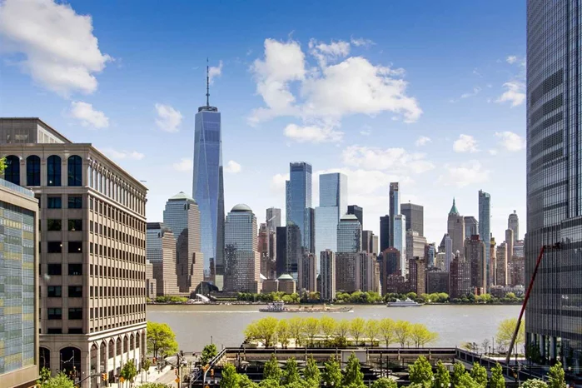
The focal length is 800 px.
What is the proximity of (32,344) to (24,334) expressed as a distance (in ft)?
6.98

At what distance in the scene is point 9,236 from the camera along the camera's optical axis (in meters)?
67.4

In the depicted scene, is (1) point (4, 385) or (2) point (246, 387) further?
(2) point (246, 387)

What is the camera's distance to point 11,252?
67625 millimetres

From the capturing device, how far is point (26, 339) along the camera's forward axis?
2771 inches

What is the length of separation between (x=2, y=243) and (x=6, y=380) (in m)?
11.2

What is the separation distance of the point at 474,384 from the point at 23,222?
45311mm

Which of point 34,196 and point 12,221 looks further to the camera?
point 34,196

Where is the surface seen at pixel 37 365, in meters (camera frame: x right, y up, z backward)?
(-23.12, -15.65, -72.50)

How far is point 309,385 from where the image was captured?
257 feet

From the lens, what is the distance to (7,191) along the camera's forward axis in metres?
66.4

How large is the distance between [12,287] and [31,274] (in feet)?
14.7

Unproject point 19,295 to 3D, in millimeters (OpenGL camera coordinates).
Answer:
(-23497, -8829, -68938)

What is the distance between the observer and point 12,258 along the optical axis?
67812mm

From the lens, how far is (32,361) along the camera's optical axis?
71.6m

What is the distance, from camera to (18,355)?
68.4m

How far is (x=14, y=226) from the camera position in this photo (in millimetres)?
68375

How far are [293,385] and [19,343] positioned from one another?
83.7 feet

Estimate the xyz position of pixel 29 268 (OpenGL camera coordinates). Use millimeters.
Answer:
(-23412, -6673, -71312)

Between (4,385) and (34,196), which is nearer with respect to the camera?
(4,385)

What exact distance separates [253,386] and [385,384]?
1267 centimetres
